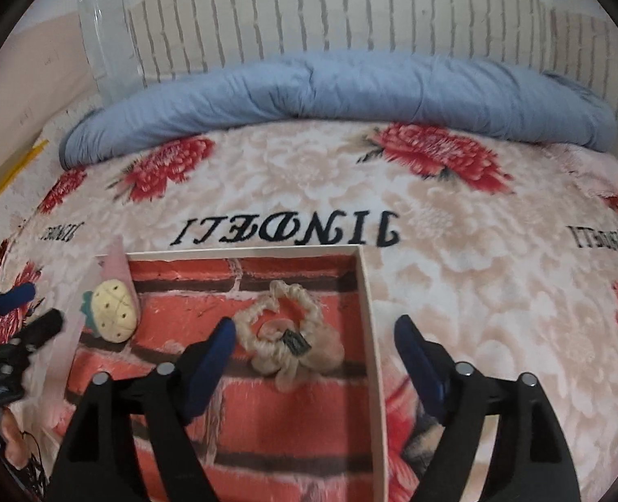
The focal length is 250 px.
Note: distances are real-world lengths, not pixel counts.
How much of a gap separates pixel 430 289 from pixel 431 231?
0.252ft

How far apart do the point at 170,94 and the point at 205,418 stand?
74.6 cm

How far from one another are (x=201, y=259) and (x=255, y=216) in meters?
0.095

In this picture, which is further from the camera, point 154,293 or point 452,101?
point 452,101

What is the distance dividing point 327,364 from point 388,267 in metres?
0.116

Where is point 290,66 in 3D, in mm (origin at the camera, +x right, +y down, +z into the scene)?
(-46, -445, 486)

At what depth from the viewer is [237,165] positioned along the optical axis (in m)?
0.403

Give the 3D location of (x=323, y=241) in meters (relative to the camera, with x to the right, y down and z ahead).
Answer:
(0.015, -0.010, 0.269)

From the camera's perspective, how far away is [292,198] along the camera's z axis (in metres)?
0.318

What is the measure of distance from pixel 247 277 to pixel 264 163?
0.232 metres

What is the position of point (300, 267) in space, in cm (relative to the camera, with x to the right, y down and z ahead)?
(-0.8, 1.6, 23.5)

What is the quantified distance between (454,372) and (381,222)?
231mm

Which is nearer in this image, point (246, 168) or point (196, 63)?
point (246, 168)

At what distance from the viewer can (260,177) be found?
0.366 meters

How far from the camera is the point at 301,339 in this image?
17.8cm

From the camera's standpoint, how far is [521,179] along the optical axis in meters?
0.327

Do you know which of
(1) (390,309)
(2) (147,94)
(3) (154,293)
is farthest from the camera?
(2) (147,94)

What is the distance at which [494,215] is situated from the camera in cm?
26.4

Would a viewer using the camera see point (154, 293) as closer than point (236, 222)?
Yes

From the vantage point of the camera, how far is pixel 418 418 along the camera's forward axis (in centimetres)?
14.5

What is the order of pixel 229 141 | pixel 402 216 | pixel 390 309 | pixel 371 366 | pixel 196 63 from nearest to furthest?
pixel 371 366 → pixel 390 309 → pixel 402 216 → pixel 229 141 → pixel 196 63

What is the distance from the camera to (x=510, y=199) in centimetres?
28.6

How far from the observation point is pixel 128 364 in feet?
0.586
